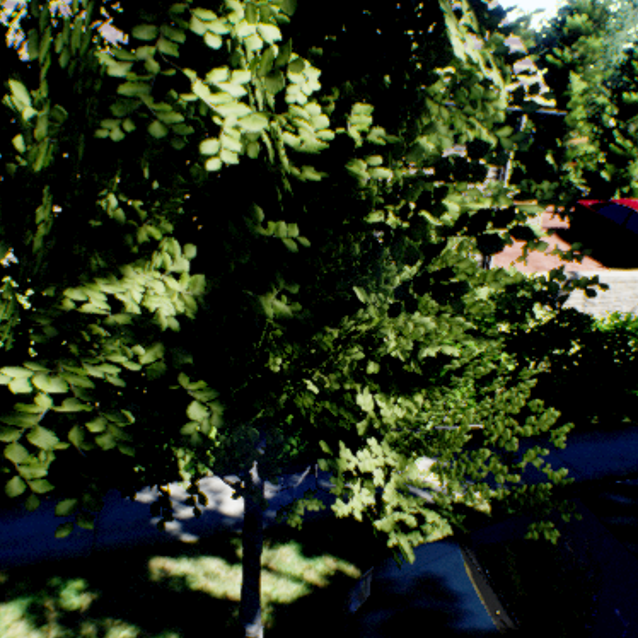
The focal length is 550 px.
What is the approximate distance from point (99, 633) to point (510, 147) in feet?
16.5

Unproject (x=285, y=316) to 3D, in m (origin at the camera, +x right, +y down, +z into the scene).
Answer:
(-0.13, 0.00, 2.18)

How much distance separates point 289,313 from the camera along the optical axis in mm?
2184

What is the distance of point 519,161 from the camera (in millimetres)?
34674

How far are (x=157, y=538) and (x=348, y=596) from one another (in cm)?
250

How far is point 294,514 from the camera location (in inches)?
131

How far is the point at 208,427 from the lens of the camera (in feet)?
6.78

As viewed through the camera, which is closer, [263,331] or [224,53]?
[224,53]

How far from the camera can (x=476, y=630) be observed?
3.69 meters

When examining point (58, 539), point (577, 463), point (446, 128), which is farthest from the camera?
point (577, 463)

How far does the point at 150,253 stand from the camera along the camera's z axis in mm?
2244

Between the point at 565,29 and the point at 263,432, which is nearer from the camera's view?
the point at 263,432

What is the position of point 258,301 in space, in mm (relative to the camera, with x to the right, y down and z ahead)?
(-237, -65, 2165)

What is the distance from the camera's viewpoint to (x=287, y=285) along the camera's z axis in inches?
86.5

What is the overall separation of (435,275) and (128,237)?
3.84 ft

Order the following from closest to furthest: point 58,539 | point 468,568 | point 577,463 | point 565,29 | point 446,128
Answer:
point 446,128 → point 468,568 → point 58,539 → point 577,463 → point 565,29

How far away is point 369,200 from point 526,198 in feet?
2.41

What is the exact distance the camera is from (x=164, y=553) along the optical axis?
5608 mm

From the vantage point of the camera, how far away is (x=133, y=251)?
6.85 ft

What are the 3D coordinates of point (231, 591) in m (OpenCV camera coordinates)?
(-0.86, 2.66, 5.17)

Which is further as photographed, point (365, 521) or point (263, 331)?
point (365, 521)

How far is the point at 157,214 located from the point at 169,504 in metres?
1.33

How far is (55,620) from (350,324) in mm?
4072
